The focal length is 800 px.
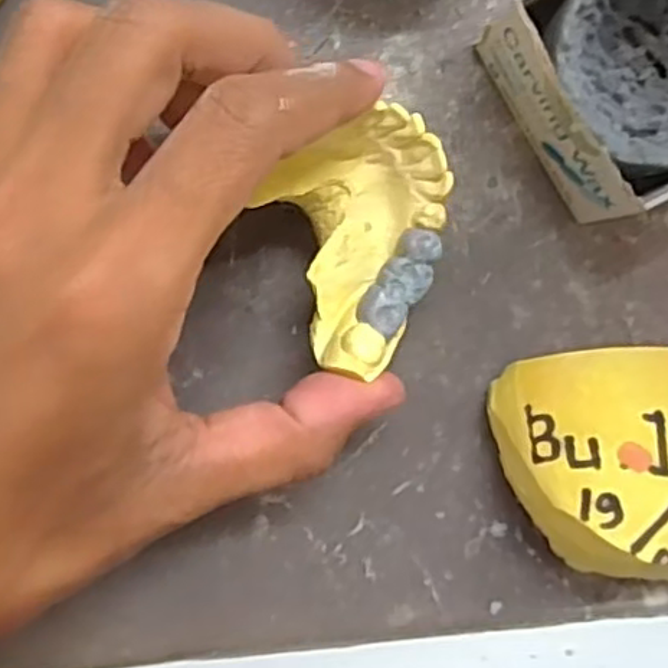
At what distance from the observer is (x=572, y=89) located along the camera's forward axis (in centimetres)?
18.4

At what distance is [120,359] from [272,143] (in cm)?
4.6

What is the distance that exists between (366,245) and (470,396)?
53mm

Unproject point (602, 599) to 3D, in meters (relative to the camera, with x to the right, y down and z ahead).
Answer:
(0.067, 0.068, 0.225)

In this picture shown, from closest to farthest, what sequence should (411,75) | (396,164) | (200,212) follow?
1. (200,212)
2. (396,164)
3. (411,75)

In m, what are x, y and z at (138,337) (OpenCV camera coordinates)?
(-0.033, 0.001, 0.131)

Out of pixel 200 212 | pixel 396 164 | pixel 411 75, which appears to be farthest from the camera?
pixel 411 75

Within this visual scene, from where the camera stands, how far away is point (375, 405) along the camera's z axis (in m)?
0.182

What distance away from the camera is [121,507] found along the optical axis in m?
0.158

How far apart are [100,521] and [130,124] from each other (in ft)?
0.256

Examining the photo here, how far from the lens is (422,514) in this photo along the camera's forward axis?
0.721 ft

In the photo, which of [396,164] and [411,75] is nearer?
[396,164]

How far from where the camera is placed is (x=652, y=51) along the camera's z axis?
20.3 centimetres

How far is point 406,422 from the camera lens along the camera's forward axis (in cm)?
21.7

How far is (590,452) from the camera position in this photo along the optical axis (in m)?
0.191

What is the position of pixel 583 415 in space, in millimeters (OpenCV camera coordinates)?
(54, 18, 192)

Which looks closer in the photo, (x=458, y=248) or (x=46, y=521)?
(x=46, y=521)

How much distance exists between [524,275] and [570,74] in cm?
5.3

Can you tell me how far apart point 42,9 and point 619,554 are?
16.9 centimetres

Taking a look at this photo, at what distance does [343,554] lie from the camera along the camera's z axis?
21.8 cm

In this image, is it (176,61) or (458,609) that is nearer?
(176,61)

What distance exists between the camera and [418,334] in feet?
0.707

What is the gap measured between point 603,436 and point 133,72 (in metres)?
0.128
